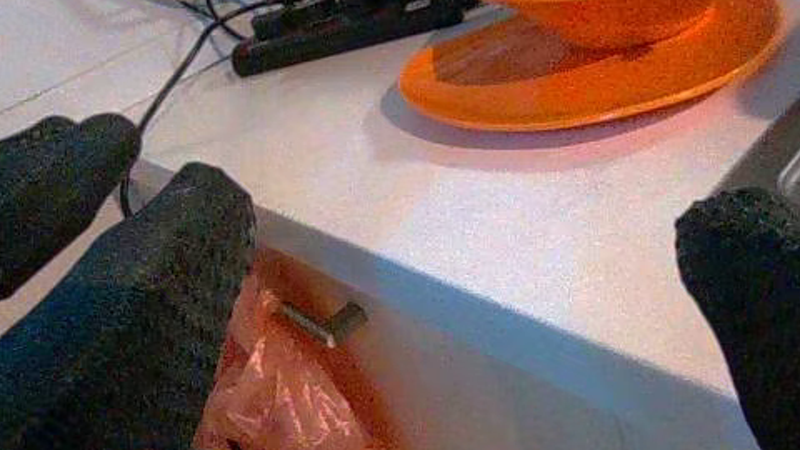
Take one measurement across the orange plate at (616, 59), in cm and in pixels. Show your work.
Actual size ≈ 22.1 cm
Edges: (405, 97), (779, 30)
Size in the image = √((779 - 405)² + (97 - 30)²) = 380 px
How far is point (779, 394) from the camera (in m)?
0.079
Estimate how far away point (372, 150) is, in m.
0.433
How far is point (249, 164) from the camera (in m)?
0.491
